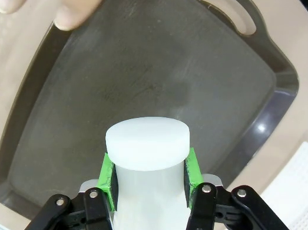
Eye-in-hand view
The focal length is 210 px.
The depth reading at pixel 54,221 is 3.2 inches.
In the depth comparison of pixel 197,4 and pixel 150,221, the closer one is pixel 150,221.
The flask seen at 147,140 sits 4.7 inches from the camera.
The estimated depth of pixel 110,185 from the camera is 4.4 inches.
